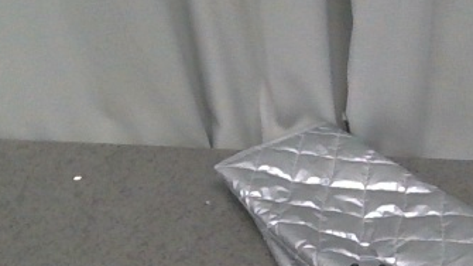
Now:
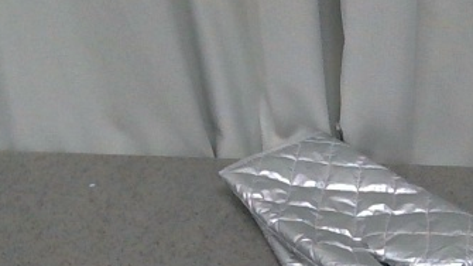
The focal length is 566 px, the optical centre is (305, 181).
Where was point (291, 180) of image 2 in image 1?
[293, 176]
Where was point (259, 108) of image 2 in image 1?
[258, 95]
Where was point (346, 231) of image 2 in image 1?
[353, 235]
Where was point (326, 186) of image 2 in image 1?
[331, 183]
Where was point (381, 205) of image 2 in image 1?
[391, 206]
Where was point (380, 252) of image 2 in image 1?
[390, 261]
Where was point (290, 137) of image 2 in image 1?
[292, 128]
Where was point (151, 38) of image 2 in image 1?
[141, 19]
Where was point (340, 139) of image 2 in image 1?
[346, 130]
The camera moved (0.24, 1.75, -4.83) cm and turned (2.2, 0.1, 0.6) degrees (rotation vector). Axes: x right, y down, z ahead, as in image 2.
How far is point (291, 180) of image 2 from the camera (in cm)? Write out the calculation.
In image 1: (293, 176)
Lens distortion: small
With the camera's turn undone = (293, 176) rotated by (-2.2, -0.1, -0.6) degrees = (292, 198)
Shift in y = 198 - 180 = 18 px
Pixels from centre = 198 - 181 = 17 px
Depth = (focal length * move down - pixels from centre * move ahead) / shift = (566 * 1.75 - 17 * (-4.83)) / 18 = (990.5 - (-82.11)) / 18 = 1072.61 / 18 = 59.6 cm
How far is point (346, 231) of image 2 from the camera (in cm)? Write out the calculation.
In image 1: (353, 235)
Lens distortion: small
With the camera's turn undone = (353, 235) rotated by (-2.2, -0.1, -0.6) degrees = (353, 257)
Shift in y = 257 - 231 = 26 px
Pixels from centre = 257 - 181 = 76 px
Depth = (focal length * move down - pixels from centre * move ahead) / shift = (566 * 1.75 - 76 * (-4.83)) / 26 = (990.5 - (-367.08)) / 26 = 1357.58 / 26 = 52.2 cm
